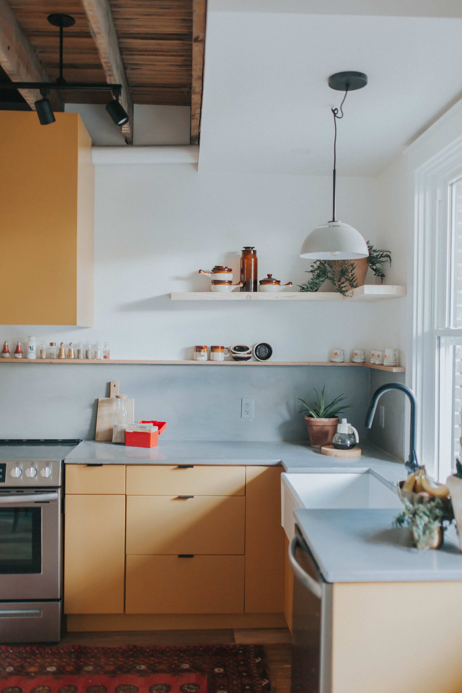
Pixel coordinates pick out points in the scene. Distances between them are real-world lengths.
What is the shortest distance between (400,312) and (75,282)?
1.77 m

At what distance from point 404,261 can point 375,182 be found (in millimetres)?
774

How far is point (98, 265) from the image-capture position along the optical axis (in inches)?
125

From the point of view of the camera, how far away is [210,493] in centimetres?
265

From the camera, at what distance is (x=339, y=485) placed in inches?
97.7

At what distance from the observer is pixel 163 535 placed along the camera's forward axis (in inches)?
104

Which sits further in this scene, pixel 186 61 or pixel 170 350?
pixel 170 350

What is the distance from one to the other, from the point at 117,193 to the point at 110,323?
0.81 m

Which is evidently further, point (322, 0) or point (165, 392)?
point (165, 392)

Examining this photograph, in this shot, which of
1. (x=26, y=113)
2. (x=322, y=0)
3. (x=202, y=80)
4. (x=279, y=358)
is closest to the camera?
(x=322, y=0)

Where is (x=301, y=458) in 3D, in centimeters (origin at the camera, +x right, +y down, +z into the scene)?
(37, 59, 268)

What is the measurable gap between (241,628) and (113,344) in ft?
5.81

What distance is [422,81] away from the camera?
1.96 meters

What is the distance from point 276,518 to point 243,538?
202 mm

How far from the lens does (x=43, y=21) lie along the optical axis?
2.37m

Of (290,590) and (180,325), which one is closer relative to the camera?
(290,590)

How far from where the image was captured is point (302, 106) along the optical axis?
2195 mm

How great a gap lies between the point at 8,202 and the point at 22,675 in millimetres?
2314

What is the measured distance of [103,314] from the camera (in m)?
3.19

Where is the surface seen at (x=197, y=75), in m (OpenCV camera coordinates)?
(-0.15, -1.24, 2.34)

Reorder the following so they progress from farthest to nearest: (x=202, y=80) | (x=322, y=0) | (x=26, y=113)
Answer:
1. (x=26, y=113)
2. (x=202, y=80)
3. (x=322, y=0)

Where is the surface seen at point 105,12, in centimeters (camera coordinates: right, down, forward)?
(-52, -138, 212)

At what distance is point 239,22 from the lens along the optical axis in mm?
1609
